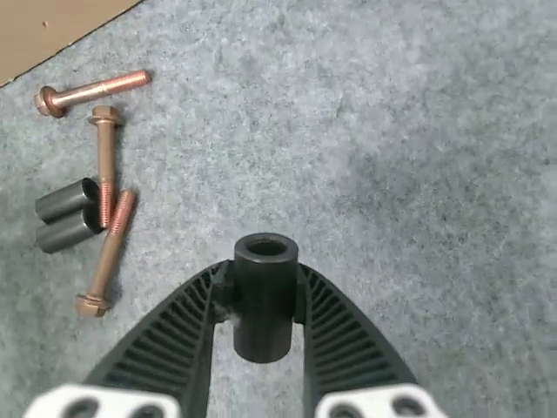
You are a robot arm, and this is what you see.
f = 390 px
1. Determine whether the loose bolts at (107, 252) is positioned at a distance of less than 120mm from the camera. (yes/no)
No
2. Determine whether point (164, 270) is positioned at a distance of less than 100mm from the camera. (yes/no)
No
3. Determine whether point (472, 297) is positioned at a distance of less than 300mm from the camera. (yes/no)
Yes
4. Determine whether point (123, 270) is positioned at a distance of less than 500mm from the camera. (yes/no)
Yes
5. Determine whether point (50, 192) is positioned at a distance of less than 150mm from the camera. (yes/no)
No
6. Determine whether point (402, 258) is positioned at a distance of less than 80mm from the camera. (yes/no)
No
